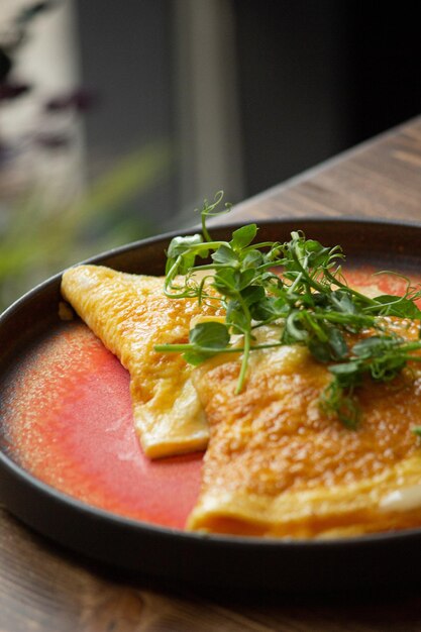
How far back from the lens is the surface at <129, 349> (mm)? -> 785 mm
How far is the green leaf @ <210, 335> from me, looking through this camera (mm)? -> 738 mm
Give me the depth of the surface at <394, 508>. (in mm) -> 664 mm
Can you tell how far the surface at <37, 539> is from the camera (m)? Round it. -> 0.70 m
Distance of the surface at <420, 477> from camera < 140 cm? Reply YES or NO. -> YES
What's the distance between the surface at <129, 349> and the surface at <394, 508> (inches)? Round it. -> 8 in
